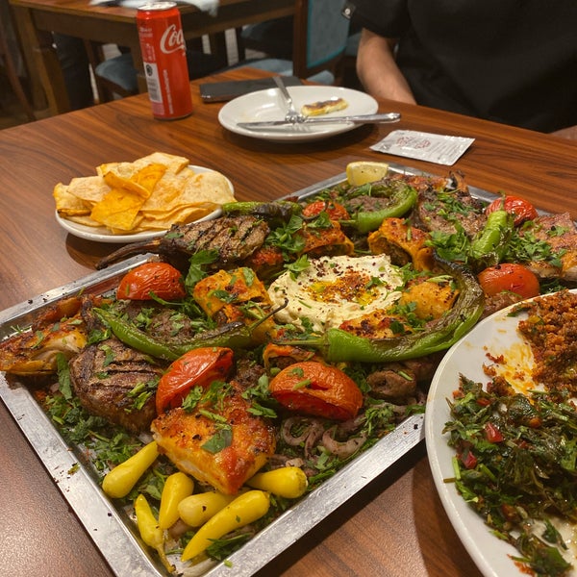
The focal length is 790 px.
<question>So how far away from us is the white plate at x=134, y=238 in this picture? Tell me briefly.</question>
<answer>About 76.3 centimetres.</answer>
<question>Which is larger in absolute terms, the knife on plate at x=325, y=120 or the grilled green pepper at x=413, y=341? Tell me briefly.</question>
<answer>Going with the knife on plate.</answer>
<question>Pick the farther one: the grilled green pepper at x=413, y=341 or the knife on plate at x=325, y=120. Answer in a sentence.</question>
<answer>I think the knife on plate.</answer>
